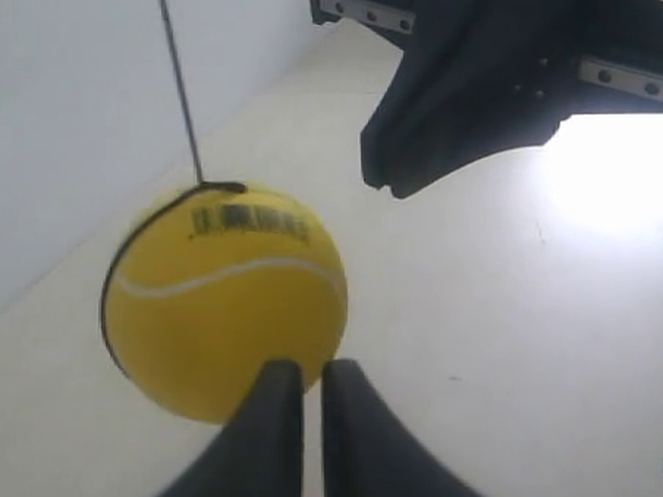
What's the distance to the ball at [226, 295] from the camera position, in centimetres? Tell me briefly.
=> It's 12.9 cm away.
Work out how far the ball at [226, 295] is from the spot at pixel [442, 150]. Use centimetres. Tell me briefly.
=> I get 12.3 cm.
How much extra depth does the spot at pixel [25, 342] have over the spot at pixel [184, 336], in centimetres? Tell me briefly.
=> 38.9 cm farther.
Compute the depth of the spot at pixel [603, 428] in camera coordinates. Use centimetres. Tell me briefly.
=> Looks like 40.2 cm.
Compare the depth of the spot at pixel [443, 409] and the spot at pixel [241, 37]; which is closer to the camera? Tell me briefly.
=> The spot at pixel [443, 409], it seems.
